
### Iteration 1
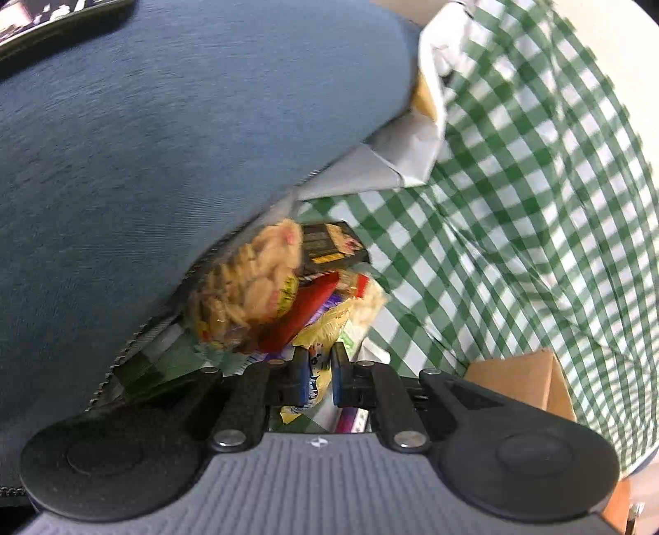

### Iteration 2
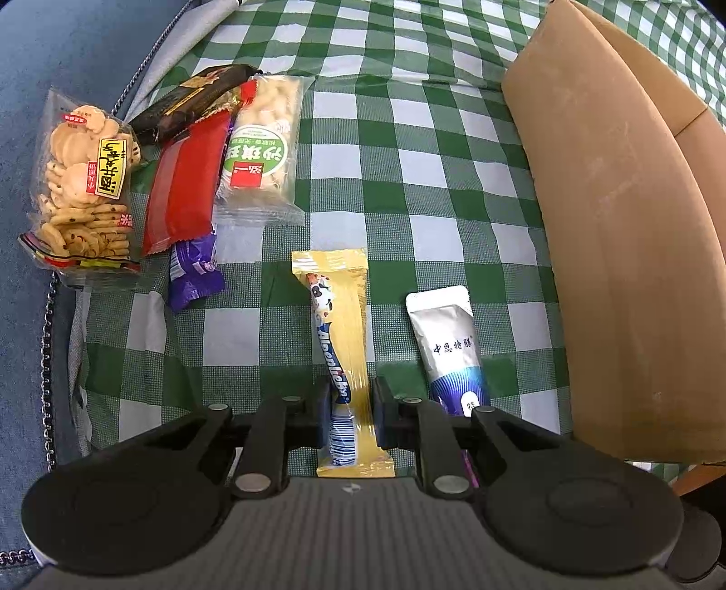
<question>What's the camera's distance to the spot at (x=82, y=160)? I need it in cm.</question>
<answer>About 10.9 cm</answer>
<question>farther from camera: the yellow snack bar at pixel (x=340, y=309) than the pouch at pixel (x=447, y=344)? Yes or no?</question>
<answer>No</answer>
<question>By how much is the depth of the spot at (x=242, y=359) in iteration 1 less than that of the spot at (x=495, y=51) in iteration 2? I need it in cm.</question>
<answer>7.2 cm</answer>
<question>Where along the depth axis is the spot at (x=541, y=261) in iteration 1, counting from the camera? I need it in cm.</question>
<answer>About 43.9 cm</answer>
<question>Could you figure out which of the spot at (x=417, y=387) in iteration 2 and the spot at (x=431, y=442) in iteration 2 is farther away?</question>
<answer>The spot at (x=417, y=387) in iteration 2</answer>
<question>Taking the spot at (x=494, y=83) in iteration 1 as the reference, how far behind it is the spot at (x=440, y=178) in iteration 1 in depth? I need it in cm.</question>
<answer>About 15.0 cm</answer>
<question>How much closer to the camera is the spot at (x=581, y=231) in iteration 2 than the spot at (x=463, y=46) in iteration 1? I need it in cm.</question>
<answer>10.1 cm</answer>
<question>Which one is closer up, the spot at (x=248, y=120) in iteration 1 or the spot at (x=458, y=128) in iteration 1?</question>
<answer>The spot at (x=248, y=120) in iteration 1</answer>
